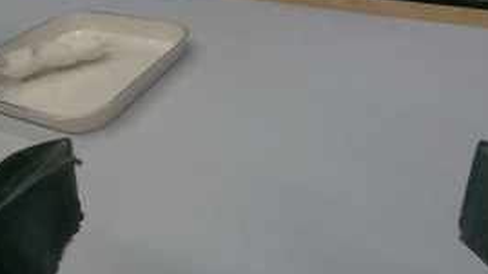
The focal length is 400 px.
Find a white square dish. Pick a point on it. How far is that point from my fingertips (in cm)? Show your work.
Where the fingertips would meet: pixel (258, 162), depth: about 11.2 cm
White square dish: pixel (69, 98), depth: about 30.0 cm
Forward = object depth - fingertip depth = 30.0 - 11.2 = 18.8 cm
Right of the fingertips: about -12.9 cm
Down from the fingertips: about -3.5 cm
Total distance = sqrt(forward^2 + right^2 + down^2) = sqrt(18.8^2 + (-12.9)^2 + (-3.5)^2) = 23.1 cm
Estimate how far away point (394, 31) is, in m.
0.353
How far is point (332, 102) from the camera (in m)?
0.278
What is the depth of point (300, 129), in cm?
25.7
